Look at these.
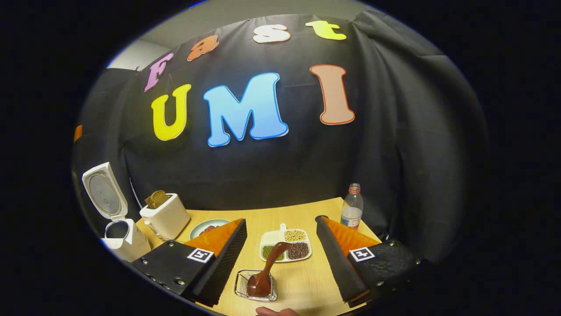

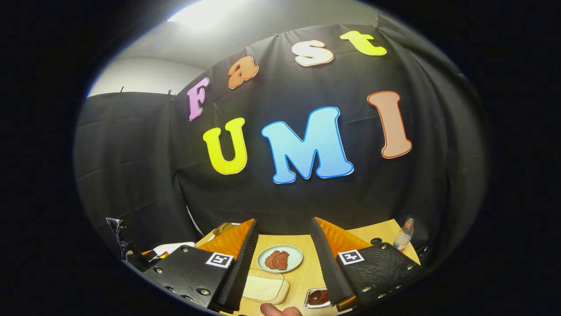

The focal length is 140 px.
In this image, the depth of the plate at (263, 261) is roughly 45.8 centimetres.
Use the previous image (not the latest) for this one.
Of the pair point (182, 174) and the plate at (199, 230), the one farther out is point (182, 174).
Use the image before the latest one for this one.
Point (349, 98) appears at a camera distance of 45.4 centimetres.
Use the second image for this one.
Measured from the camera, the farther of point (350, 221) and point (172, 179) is point (172, 179).
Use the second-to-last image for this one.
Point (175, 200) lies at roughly 45.8 centimetres from the camera.
